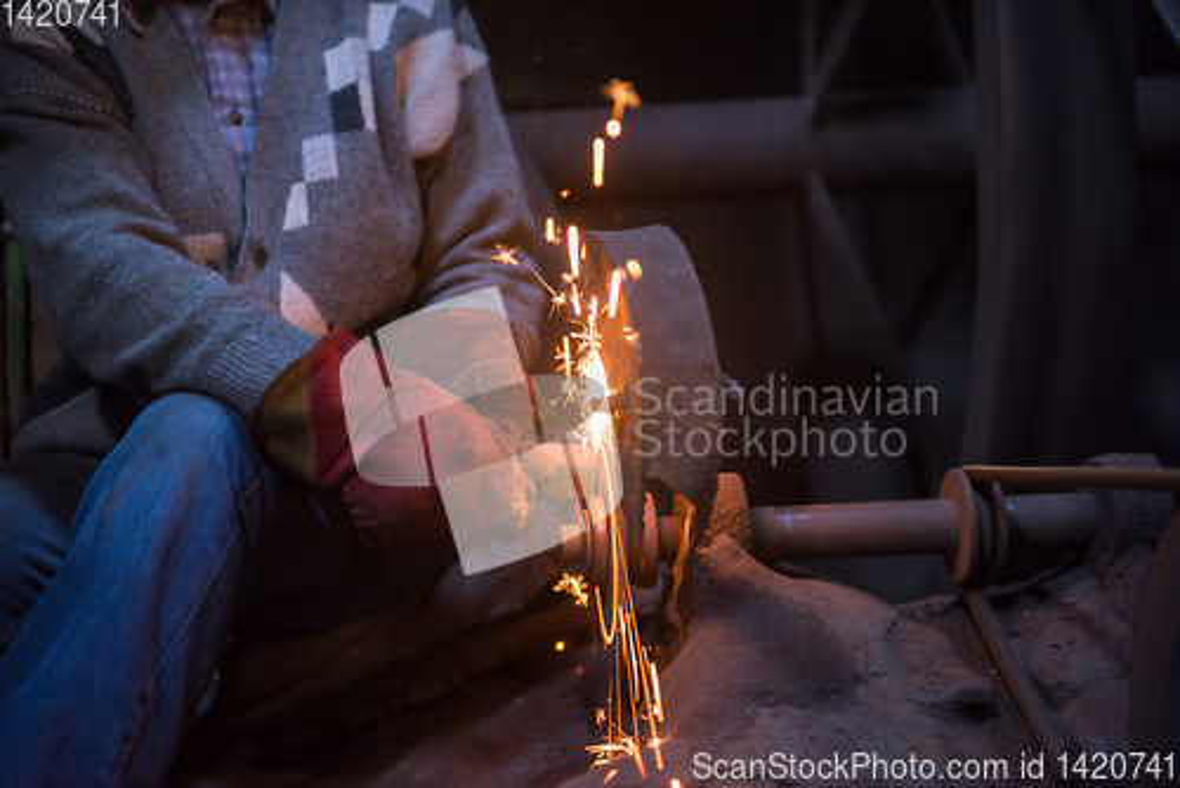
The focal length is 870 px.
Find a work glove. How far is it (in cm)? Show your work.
Pixel: (404, 437)
Edge pixels: (260, 399), (529, 477)
Span in pixels = √((529 − 260)² + (477 − 399)²) = 280 px
Real span ≈ 23.3 cm
Depth = focal length × real span / span in pixels = 870 × 23.3 / 280 = 72.4 cm
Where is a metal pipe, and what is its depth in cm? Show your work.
Pixel: (912, 527)
Edge pixels: (754, 534), (1098, 515)
Span in pixels = √((1098 − 754)² + (534 − 515)²) = 345 px
Real span ≈ 36.2 cm
Depth = focal length × real span / span in pixels = 870 × 36.2 / 345 = 91.3 cm
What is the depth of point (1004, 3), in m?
1.051
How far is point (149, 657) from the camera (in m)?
0.662
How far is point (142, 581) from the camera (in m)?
0.665
